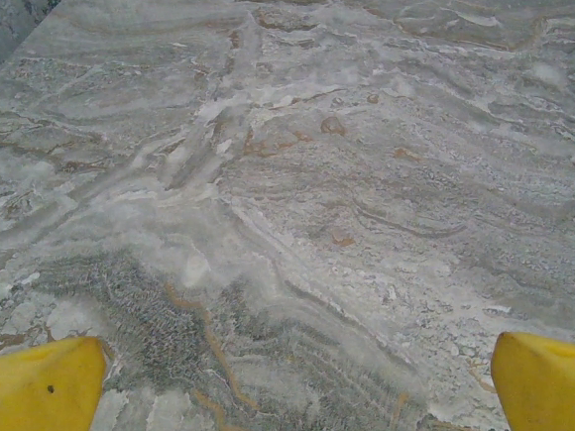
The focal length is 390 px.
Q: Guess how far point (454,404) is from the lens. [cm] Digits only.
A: 13.3
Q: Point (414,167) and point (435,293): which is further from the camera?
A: point (414,167)
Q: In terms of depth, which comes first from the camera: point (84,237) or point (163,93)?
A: point (84,237)
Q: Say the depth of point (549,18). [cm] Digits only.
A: 27.2
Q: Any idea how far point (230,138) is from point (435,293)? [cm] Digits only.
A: 13.3
